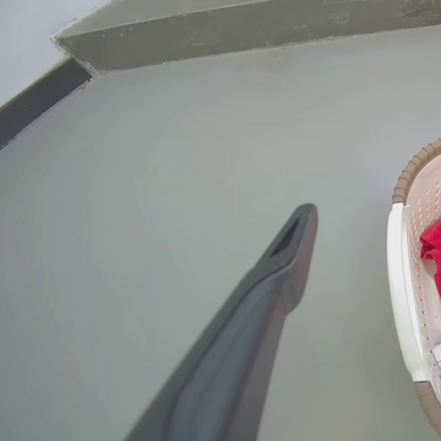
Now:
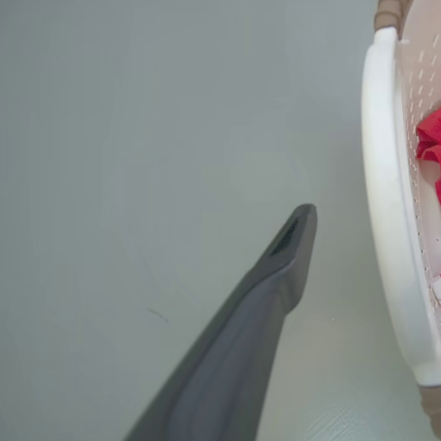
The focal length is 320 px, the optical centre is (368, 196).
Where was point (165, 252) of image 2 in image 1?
hidden
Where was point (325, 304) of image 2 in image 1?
[358, 358]
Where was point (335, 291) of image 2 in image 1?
[365, 349]
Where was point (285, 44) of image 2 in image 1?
[340, 176]
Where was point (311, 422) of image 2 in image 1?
out of view
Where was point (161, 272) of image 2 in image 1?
hidden
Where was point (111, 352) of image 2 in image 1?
hidden
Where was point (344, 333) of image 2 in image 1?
[370, 382]
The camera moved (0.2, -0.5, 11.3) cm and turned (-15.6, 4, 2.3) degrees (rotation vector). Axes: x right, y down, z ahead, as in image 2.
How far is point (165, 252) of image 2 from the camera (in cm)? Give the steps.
Same point in image 1: hidden, so can't triangulate
Depth: about 23.1 cm
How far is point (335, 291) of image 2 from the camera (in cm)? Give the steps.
Same point in image 1: (365, 349)
Lens distortion: small
With the camera's turn undone = (365, 349) rotated by (15.6, -4, -2.3) degrees = (348, 253)
Parallax in y = 253 - 291 = -38 px
Pixels from centre = 253 - 196 = 57 px
Depth = (focal length * move down - pixels from centre * move ahead) / parallax = (320 * (-0.5) - 57 * 11.3) / (-38) = (-160 - 644.1) / (-38) = -804.1 / (-38) = 21.2 cm
